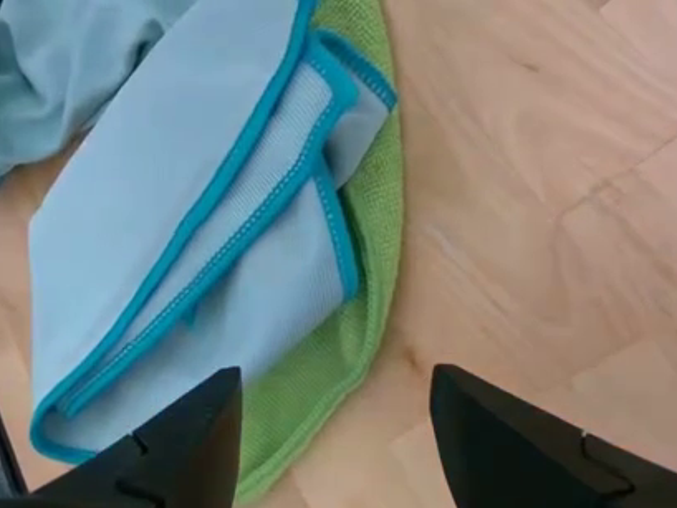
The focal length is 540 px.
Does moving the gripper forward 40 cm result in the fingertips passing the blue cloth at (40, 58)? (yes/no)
yes
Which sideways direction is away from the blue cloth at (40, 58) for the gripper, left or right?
right
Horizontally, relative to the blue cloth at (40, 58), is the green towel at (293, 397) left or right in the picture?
right
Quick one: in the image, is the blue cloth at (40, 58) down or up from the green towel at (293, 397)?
up
